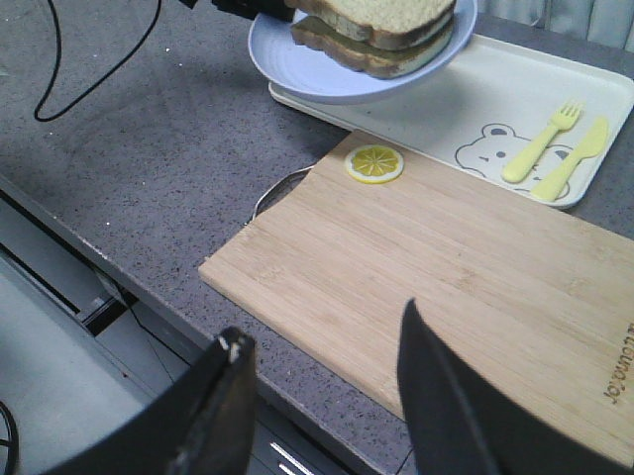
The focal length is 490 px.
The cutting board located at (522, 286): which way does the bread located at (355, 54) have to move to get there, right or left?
Right
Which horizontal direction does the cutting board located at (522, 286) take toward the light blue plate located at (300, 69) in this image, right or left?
Left
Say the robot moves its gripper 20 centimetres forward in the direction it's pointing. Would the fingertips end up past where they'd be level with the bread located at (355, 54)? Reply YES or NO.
NO
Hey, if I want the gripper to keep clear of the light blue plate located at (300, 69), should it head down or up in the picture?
Down
